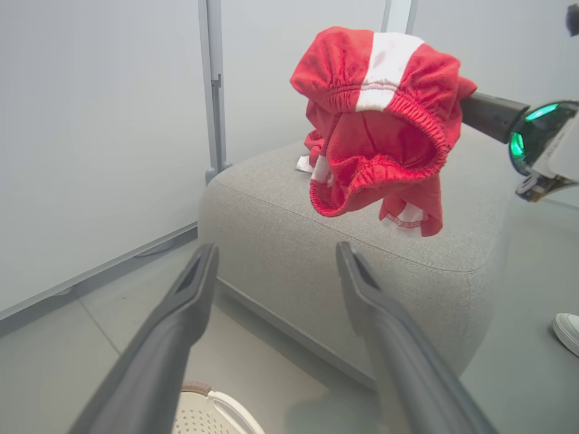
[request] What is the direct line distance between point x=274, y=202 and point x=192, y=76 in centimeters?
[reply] Roughly 46.6 centimeters
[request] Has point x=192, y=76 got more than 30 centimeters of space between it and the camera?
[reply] Yes
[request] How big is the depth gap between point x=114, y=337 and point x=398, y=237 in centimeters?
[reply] Roughly 20.5 centimeters
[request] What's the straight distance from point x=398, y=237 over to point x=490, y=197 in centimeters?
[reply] Roughly 24.1 centimeters
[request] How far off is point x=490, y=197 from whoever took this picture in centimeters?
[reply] Roughly 52.9 centimeters
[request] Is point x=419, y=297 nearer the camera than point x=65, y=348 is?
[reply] Yes
